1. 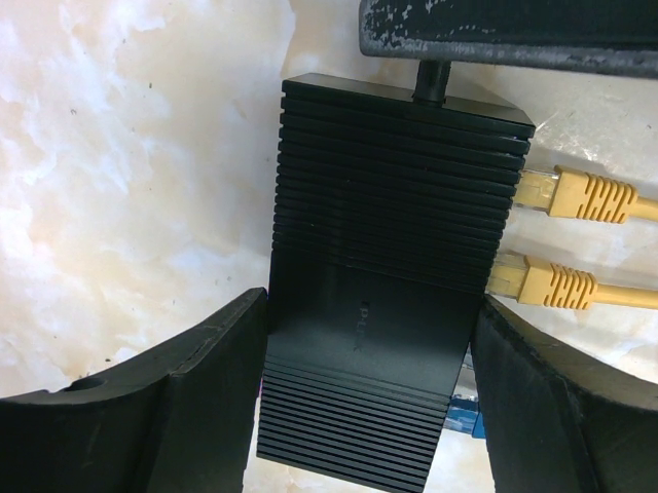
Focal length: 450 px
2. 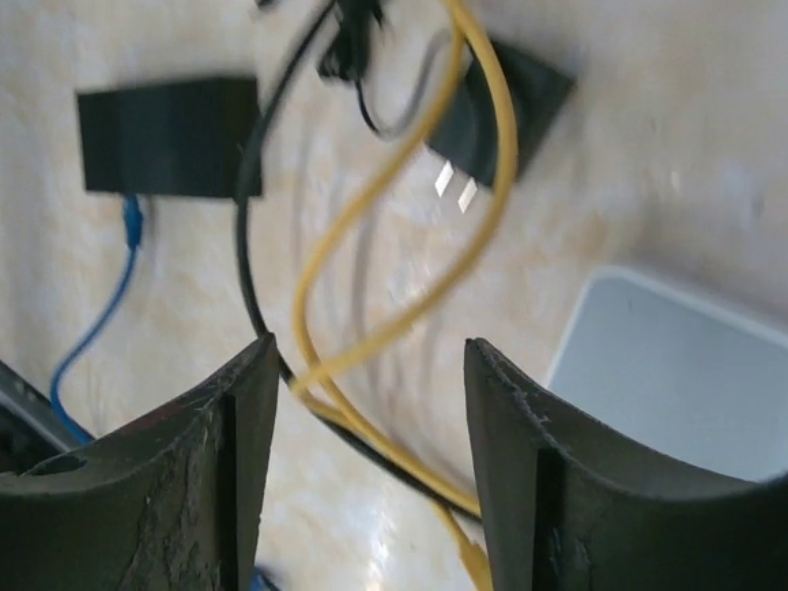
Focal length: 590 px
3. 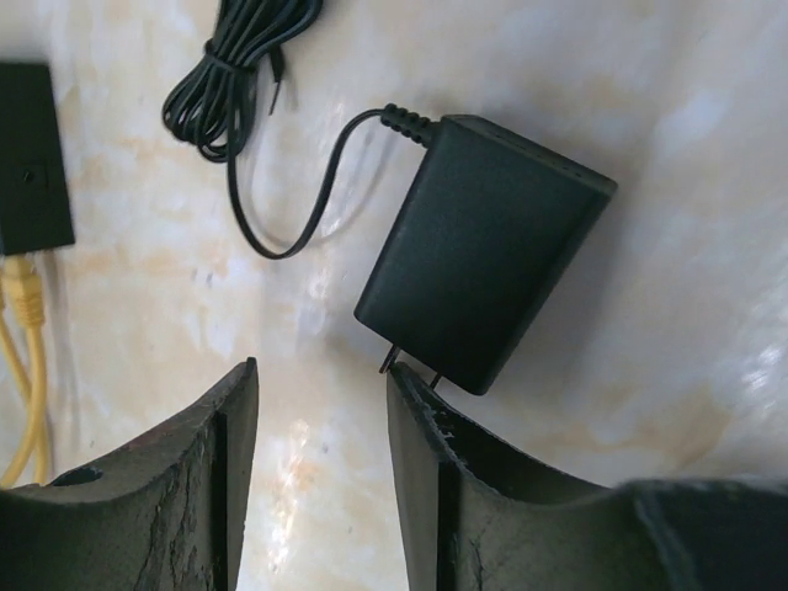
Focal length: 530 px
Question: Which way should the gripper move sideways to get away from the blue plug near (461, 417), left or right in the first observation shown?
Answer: Left.

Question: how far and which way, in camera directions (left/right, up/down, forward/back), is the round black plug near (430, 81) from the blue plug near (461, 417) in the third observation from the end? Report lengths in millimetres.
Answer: Left: 19 millimeters, then up: 104 millimeters, then back: 51 millimeters.

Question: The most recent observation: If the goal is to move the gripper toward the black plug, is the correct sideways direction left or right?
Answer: Right.

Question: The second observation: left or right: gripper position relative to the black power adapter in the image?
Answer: Right.

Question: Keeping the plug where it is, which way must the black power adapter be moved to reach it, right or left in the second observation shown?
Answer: Right.

